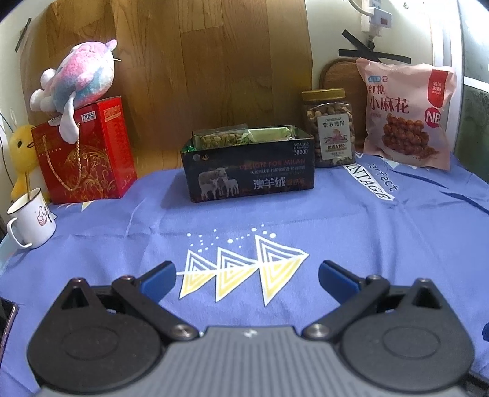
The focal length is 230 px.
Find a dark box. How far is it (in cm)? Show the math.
Pixel: (277, 165)
Opposite edges: (184, 171), (314, 155)
Apparent size = √((314 − 184)² + (171 − 155)²) = 131 px
Real size ≈ 19.9 cm
Distance from the camera = focal length × real size ÷ apparent size = 230 × 19.9 ÷ 131 = 34.9 cm
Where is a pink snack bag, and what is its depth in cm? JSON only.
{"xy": [408, 98], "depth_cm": 34.0}
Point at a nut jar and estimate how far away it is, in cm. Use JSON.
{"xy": [328, 114], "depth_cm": 38.5}
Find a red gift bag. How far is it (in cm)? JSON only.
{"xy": [94, 168], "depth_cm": 36.1}
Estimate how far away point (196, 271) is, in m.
0.236
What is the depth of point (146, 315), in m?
0.063
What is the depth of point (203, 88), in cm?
42.0
